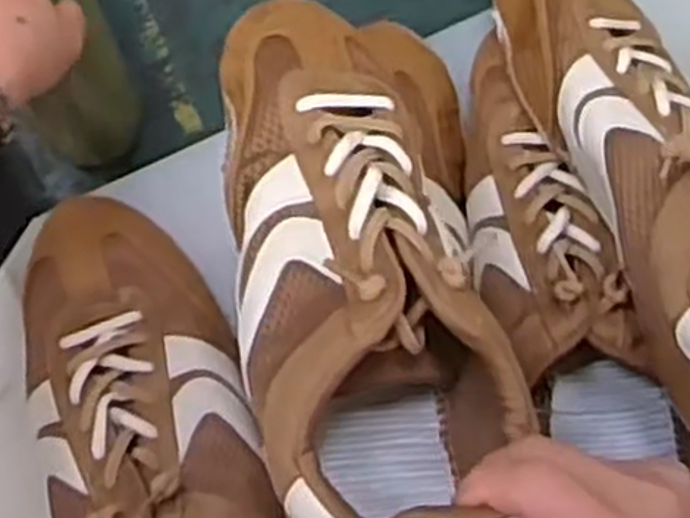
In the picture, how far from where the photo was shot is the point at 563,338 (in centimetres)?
48.5

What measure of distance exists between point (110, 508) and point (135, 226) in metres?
0.143

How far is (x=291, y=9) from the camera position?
1.502ft

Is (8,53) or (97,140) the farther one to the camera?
(97,140)

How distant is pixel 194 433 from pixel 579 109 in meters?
0.232

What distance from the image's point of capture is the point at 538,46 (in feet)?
1.654

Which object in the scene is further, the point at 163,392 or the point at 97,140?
the point at 97,140

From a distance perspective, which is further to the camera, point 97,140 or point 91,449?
point 97,140

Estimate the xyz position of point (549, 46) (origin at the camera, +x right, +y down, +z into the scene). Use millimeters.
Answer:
(97, -101, 497)

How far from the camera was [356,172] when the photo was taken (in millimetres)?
407

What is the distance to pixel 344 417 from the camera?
0.430 metres

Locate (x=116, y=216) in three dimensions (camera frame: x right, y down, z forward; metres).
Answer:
(-0.117, -0.022, 0.554)

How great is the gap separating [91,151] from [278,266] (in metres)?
0.226

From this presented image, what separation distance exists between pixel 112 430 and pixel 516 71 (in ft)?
0.850

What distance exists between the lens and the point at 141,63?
637 mm

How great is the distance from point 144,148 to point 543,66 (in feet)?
0.804

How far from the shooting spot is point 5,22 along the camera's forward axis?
0.494 metres

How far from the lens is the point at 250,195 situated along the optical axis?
419 mm

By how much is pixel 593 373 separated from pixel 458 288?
19.4 cm

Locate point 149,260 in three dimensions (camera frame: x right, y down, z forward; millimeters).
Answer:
(-99, 0, 543)

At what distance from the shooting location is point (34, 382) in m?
0.523
